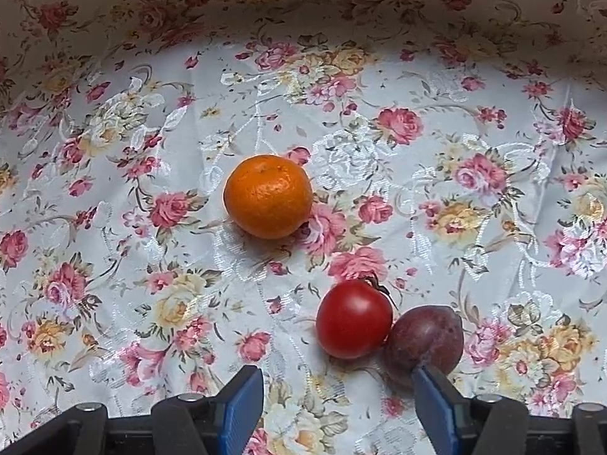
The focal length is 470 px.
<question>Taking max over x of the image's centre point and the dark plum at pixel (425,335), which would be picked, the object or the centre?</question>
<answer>the object</answer>
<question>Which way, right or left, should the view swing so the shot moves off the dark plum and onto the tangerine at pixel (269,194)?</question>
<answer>left</answer>
